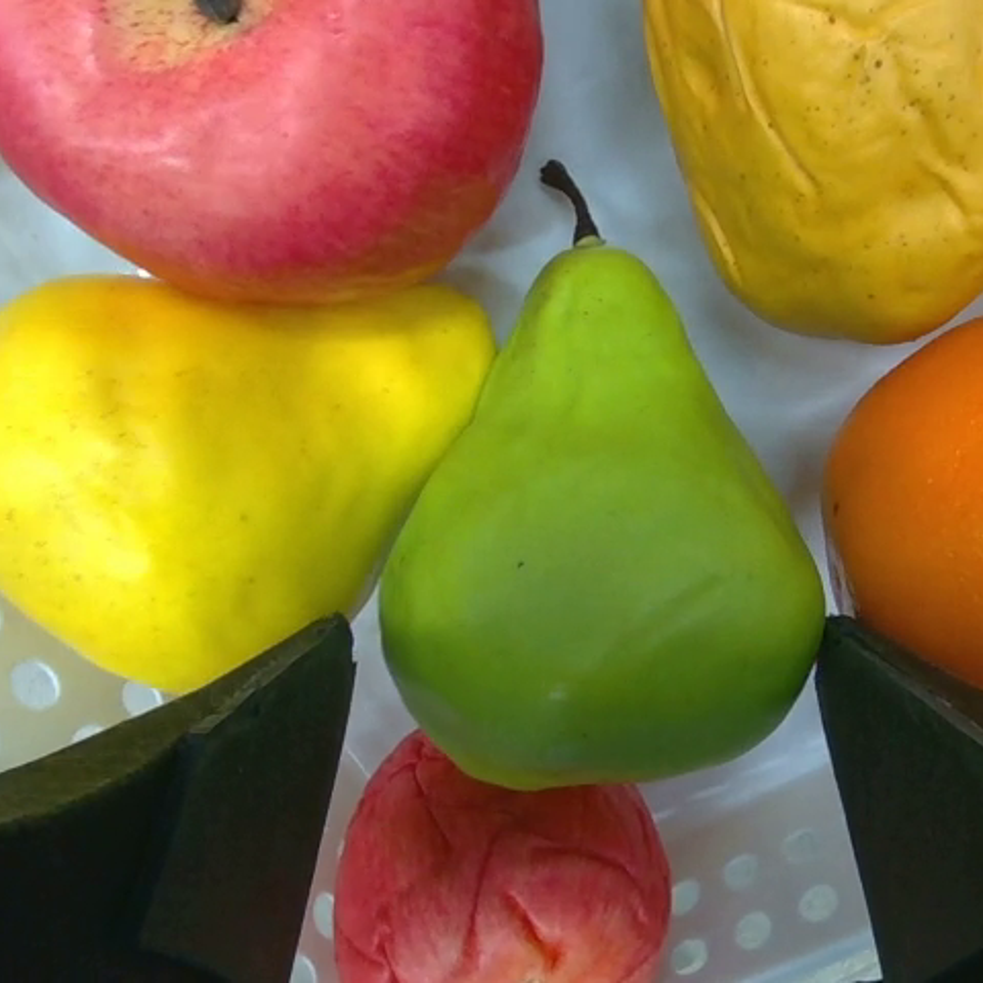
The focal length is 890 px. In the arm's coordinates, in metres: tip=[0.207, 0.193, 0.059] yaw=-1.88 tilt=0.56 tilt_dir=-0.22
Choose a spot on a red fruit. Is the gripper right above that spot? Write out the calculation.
Red fruit: pixel (502, 885)
Going straight down, the gripper lands at: (582, 661)
Error right in the picture: about -0.013 m
Error up in the picture: about -0.036 m
Picture right, in the arm's axes = (cos(yaw), sin(yaw)) = (cos(-1.88), sin(-1.88)) = (-0.304, -0.953)
Picture up, in the arm's axes = (-sin(yaw), cos(yaw)) = (0.953, -0.304)
Move = error right * picture right + error up * picture up = -0.013 * (-0.304, -0.953) + (-0.036) * (0.953, -0.304) = (-0.030, 0.023) m
Goal = tip + move = (0.207, 0.193) + (-0.030, 0.023) = (0.177, 0.216) m
Distance to move = sqrt((-0.030)^2 + 0.023^2) = 0.038 m
Lined up (within 0.02 m)? 0.038 >= 0.02, so no
